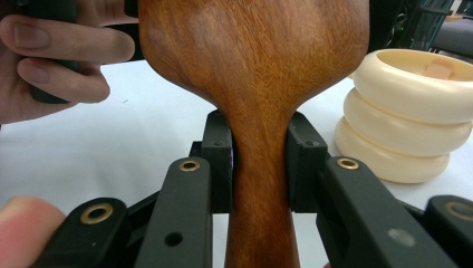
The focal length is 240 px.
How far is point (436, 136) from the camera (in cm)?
19.0
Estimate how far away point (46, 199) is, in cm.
19.4
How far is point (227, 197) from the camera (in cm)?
8.3
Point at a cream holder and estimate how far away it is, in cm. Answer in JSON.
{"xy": [404, 125], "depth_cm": 19.3}
